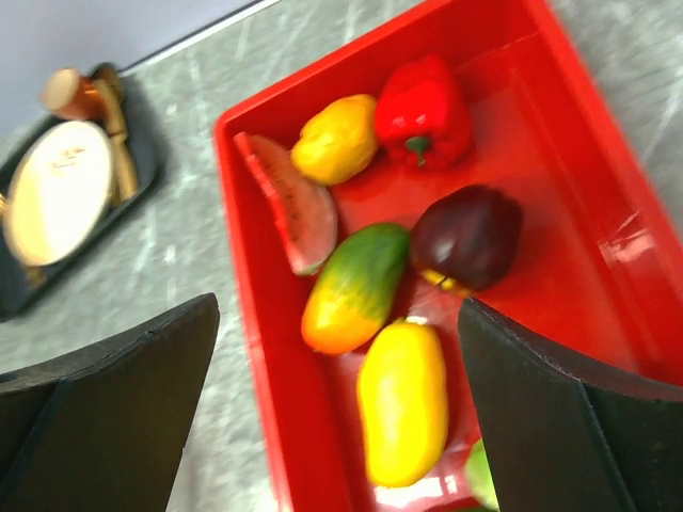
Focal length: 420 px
(1) What's the 3D distance the yellow mango at (x=403, y=400) to the red tray at (x=576, y=213)?
Solution: Around 19.4 cm
(2) Please tell me whether the red tray at (x=576, y=213) or pixel (x=655, y=264) is farther from the camera.
Solution: The red tray at (x=576, y=213)
(3) Identify the one closer to the camera: the yellow mango at (x=403, y=400) or pixel (x=528, y=353).
Solution: Pixel (x=528, y=353)
(4) Is distance camera to pixel (x=636, y=287) smaller than 20 cm? (Y/N)
Solution: N
(5) Pixel (x=251, y=93) is how far from the camera?
Solution: Around 49.1 cm
(6) Find the distance between pixel (x=348, y=241) and the camera.
Solution: Around 34.3 cm
(7) Judge whether pixel (x=158, y=169) lies more than 24 cm away from the camera. (Y/N)
Solution: Y
